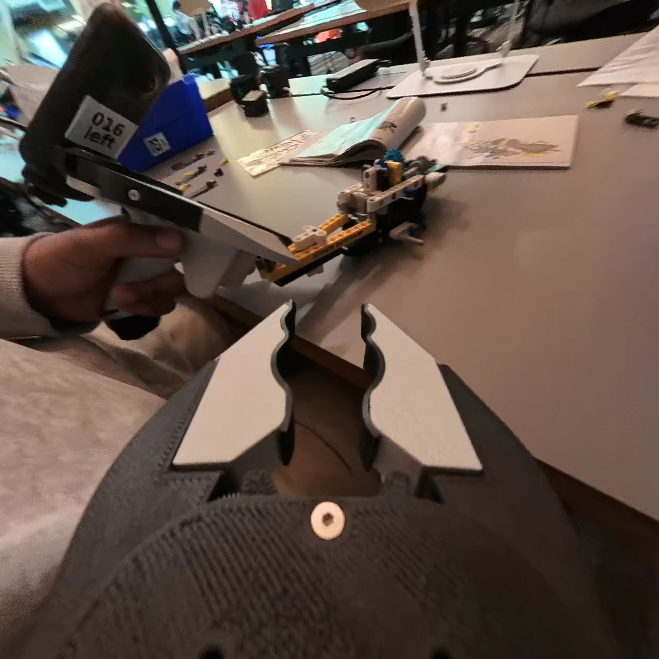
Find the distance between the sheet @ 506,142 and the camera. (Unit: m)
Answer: 0.320 m
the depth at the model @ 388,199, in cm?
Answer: 21.9 cm
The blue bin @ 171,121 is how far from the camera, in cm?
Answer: 56.6 cm
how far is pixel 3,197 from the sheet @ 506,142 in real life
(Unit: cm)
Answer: 244.9 cm
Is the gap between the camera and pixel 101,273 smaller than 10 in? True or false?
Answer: true
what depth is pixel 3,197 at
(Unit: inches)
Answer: 61.4 in
